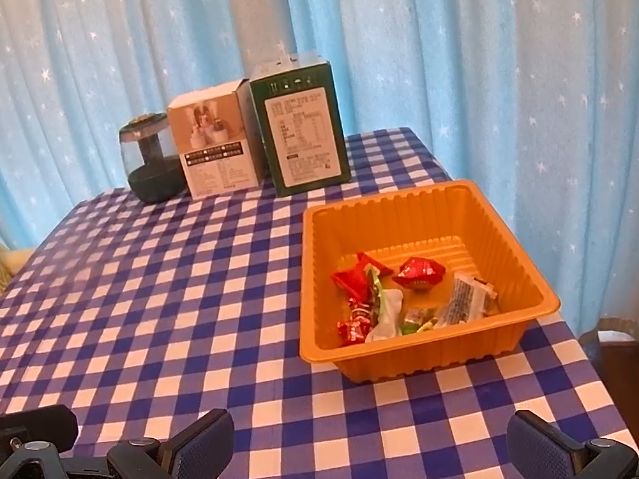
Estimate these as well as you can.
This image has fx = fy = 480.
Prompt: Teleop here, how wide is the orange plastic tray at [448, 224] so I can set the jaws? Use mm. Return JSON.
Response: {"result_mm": 215}

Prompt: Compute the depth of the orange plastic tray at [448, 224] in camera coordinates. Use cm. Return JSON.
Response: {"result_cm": 59.3}

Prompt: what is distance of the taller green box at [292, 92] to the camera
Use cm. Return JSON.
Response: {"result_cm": 67.4}

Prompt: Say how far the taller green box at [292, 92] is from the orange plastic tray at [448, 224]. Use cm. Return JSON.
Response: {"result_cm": 32.2}

